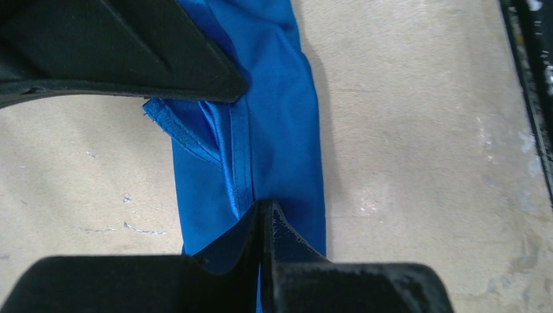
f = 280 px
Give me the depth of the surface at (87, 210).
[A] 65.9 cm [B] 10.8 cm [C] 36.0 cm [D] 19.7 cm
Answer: D
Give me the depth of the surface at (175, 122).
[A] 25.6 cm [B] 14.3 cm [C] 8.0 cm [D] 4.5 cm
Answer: B
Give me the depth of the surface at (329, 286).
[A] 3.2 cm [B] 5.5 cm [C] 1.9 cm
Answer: A
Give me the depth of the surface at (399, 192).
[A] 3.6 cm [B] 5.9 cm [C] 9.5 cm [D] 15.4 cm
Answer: D
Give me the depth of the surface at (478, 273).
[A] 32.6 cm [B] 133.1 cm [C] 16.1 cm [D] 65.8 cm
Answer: C
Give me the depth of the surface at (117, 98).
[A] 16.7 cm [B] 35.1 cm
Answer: A
